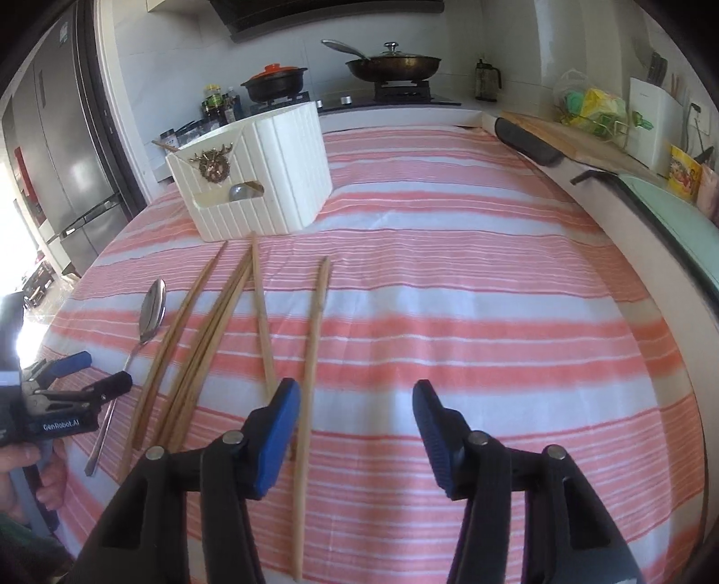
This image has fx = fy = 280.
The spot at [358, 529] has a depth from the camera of 0.099 meters.
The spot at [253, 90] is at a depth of 0.686 meters.
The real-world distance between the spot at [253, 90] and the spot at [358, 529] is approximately 1.110 meters.
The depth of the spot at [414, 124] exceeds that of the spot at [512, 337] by 0.411 meters.
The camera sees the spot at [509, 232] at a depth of 0.231 meters.
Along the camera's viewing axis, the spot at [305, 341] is 0.181 meters out.
